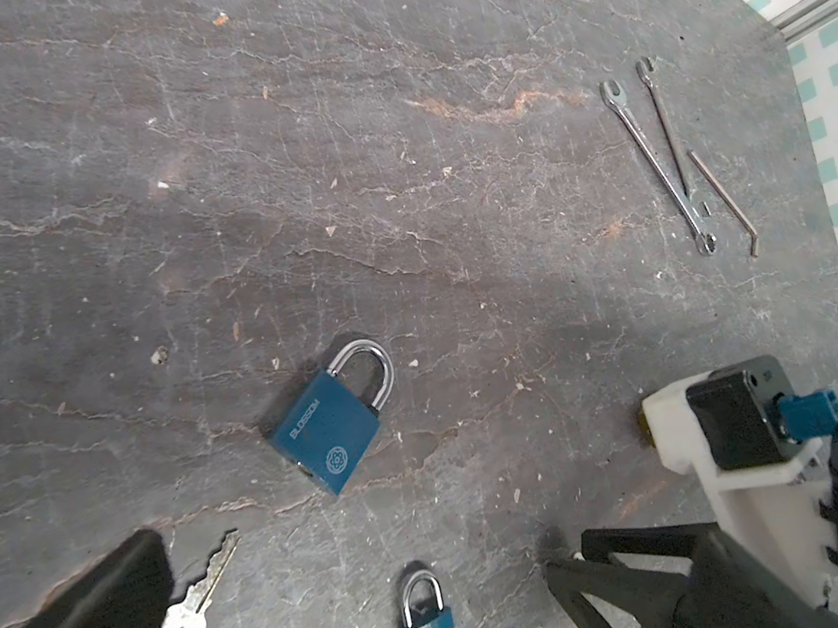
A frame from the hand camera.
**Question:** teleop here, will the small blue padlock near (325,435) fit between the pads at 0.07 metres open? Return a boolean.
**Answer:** True

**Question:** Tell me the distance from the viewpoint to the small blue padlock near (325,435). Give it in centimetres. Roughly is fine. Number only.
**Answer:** 22

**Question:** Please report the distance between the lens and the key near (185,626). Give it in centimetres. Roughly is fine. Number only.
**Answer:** 19

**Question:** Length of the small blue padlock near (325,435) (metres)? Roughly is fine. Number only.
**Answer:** 0.06

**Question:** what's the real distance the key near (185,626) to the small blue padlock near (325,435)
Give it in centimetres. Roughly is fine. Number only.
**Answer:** 8

